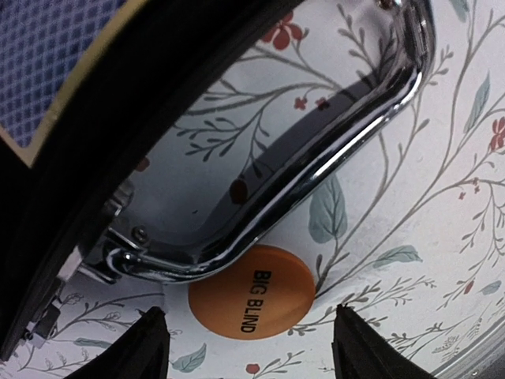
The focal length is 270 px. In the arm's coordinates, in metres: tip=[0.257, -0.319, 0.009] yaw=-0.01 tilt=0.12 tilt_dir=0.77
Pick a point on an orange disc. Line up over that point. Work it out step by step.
Orange disc: pixel (258, 298)
Going straight down, the gripper lands at: (250, 316)
Error right in the image ≈ 0.003 m
Error up in the image ≈ 0.010 m
Image right, in the arm's axes = (cos(yaw), sin(yaw)) = (cos(-0.01), sin(-0.01)) = (1.000, -0.010)
Image up, in the arm's axes = (-sin(yaw), cos(yaw)) = (0.010, 1.000)
Move = error right * image right + error up * image up = 0.003 * (1.000, -0.010) + 0.010 * (0.010, 1.000) = (0.003, 0.010) m
Target = tip + move = (0.257, -0.319) + (0.003, 0.010) = (0.260, -0.309) m
Length of the move = sqrt(0.003^2 + 0.010^2) = 0.010 m
Lined up already (within 0.02 m)? 0.010 < 0.02, so yes
